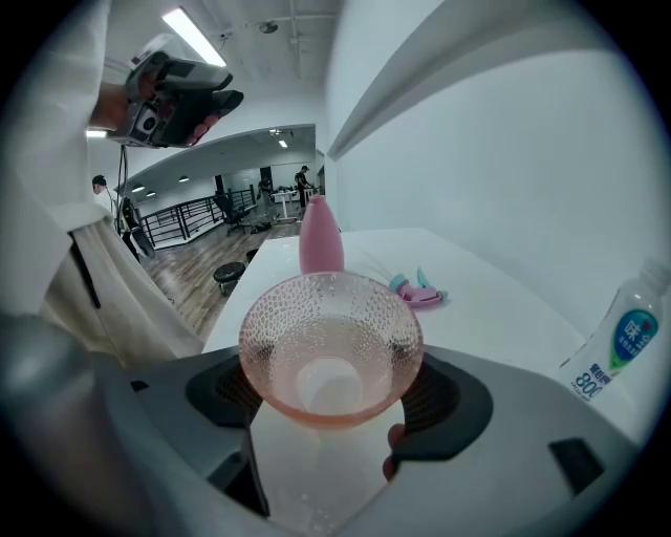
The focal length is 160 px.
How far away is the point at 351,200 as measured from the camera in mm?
1966

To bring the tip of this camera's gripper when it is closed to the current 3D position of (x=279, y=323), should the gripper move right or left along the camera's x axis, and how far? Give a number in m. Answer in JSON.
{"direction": "left", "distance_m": 0.022}

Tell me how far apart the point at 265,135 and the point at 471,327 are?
5.839 meters

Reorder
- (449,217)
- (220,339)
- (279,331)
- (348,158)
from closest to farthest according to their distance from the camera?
1. (279,331)
2. (220,339)
3. (449,217)
4. (348,158)

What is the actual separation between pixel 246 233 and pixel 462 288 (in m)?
4.090

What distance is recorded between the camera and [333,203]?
3.366m

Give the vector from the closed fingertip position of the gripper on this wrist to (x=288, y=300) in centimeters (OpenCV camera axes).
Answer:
(-1.8, -3.3, -2.0)

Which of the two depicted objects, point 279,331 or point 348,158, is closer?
point 279,331

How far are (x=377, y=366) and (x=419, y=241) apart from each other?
49.0cm

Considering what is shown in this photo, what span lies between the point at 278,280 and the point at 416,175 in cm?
74.8

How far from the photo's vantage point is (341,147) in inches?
82.88

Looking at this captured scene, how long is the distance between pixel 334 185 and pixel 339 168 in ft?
1.873

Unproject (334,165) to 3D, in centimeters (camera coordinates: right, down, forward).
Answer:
(4.3, -205.7, 294.9)

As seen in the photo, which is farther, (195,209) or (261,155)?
(261,155)

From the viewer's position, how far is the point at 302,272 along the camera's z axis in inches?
11.49

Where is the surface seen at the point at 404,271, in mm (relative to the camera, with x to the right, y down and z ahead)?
(152, 12, 323)

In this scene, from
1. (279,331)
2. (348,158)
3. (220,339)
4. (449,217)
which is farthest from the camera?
(348,158)

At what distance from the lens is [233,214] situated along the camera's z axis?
3413mm

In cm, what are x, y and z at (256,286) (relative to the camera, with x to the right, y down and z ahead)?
(-15.2, 4.2, 29.8)

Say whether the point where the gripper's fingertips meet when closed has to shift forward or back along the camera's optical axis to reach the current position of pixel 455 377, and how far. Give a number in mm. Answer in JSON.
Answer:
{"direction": "back", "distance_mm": 64}

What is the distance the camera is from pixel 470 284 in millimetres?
263

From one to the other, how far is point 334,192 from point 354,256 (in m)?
3.235

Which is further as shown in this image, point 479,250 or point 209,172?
point 209,172

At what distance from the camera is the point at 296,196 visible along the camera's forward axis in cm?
485.7

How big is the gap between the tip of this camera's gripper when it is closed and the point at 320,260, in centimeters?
16.9

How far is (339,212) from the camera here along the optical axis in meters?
3.108

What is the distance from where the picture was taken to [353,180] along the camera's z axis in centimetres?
176.1
